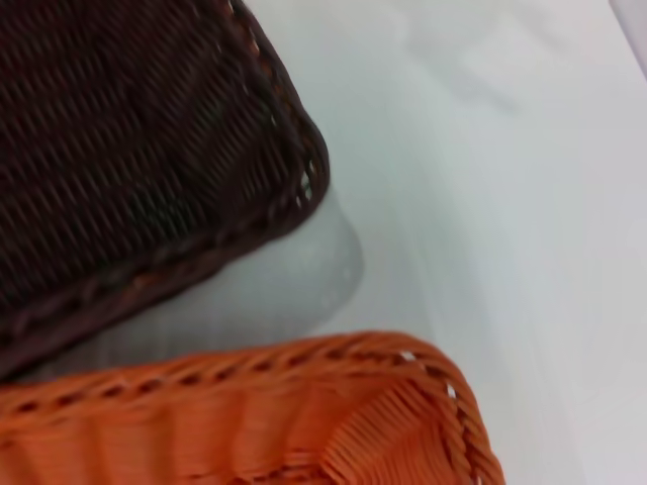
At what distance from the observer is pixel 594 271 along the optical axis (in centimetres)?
35.9

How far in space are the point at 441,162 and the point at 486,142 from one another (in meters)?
0.035

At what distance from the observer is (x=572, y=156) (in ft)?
1.279

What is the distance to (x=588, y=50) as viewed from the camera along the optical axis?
16.89 inches

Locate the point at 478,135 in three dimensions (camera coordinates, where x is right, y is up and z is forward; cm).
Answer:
(9.2, 6.7, 38.2)

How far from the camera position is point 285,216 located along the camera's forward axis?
234 millimetres

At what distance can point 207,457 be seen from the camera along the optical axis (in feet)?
0.865

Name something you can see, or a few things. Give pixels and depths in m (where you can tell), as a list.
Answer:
- brown basket (132, 152): 0.322 m
- orange basket (304, 425)

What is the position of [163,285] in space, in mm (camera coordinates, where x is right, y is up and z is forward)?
(-59, -15, 215)

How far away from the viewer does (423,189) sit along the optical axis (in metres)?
0.359

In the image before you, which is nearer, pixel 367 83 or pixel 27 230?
pixel 27 230

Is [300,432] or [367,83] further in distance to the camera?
[367,83]

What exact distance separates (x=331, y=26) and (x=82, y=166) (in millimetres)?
180

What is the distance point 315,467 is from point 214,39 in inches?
7.90

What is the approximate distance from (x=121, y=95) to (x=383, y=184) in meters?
0.152

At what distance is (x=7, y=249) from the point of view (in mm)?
291

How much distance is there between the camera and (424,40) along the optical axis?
404 mm
